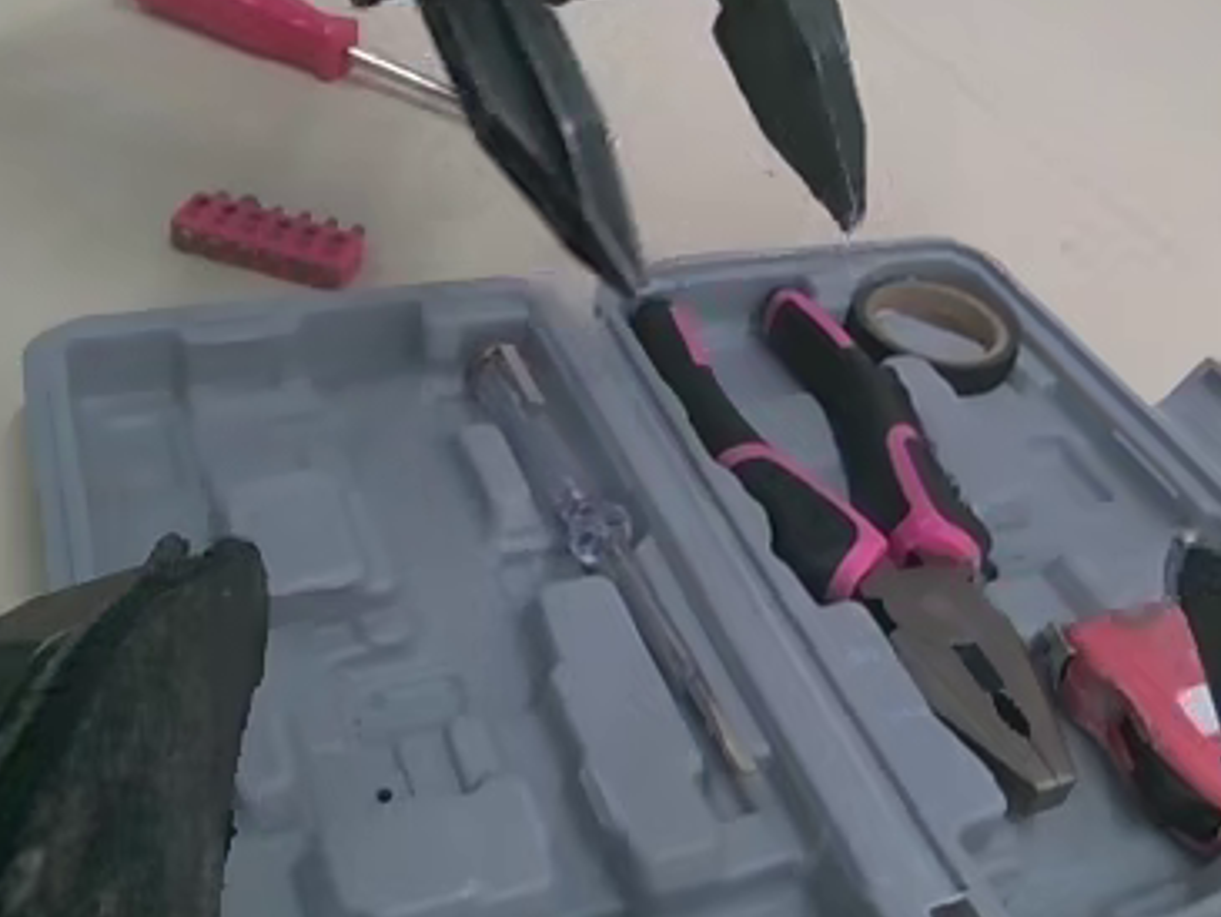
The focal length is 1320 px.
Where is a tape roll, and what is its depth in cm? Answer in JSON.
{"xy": [951, 326], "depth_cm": 34.3}
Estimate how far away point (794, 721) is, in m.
0.222
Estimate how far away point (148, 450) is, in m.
0.262
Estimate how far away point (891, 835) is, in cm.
21.0
